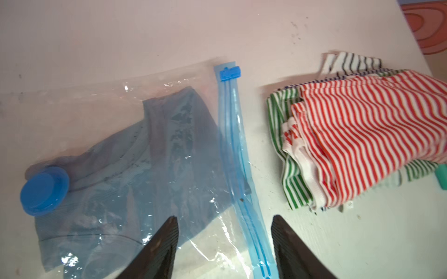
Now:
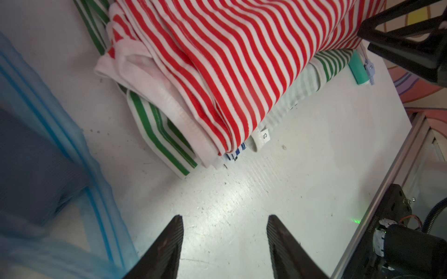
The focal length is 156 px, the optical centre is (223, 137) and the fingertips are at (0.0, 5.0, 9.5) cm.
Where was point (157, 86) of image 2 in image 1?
[307, 162]
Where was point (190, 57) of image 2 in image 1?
[325, 152]
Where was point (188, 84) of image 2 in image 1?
[323, 166]
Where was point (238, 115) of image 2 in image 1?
[344, 190]
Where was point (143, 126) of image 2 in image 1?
[287, 174]
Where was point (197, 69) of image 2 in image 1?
[328, 159]
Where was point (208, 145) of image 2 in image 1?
[322, 198]
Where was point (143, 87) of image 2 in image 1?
[301, 161]
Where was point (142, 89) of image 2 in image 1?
[301, 162]
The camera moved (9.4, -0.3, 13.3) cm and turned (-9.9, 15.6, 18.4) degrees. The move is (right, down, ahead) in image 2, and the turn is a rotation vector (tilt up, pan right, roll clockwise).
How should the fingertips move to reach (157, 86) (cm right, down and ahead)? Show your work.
Same point in image 1: (307, 162)
Lens distortion: small
With the camera's turn undone = (307, 162) rotated by (9.9, -15.6, -18.4) degrees = (258, 115)
Disparity in x = 258 - 157 = 101 px
Pixels from centre = 258 - 223 = 35 px
Depth = (focal length · move right - pixels from centre · move ahead) / disparity = (156 · 9.4 - 35 · 13.3) / 101 = (1466.4 - 465.5) / 101 = 1000.9 / 101 = 9.9 cm
Right of the camera ≈ -4.1 cm
Down from the camera ≈ -3.0 cm
From the fingertips = (right, down, depth) - fingertips = (-4.1, -3.0, 9.9) - (0.0, 5.0, 9.5) = (-4.1, -8.0, 0.4) cm
Would the fingertips close on that exact spot? no
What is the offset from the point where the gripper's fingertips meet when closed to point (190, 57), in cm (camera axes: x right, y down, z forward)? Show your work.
Same point in image 1: (325, 152)
Lens distortion: small
With the camera's turn undone = (325, 152) rotated by (9.9, -15.6, -18.4) degrees = (269, 102)
Disparity in x = 269 - 190 = 79 px
Pixels from centre = 269 - 223 = 46 px
Depth = (focal length · move right - pixels from centre · move ahead) / disparity = (156 · 9.4 - 46 · 13.3) / 79 = (1466.4 - 611.8) / 79 = 854.6 / 79 = 10.8 cm
Right of the camera ≈ -2.3 cm
Down from the camera ≈ -5.2 cm
From the fingertips = (right, down, depth) - fingertips = (-2.3, -5.2, 10.8) - (0.0, 5.0, 9.5) = (-2.3, -10.2, 1.3) cm
Would the fingertips close on that exact spot? no
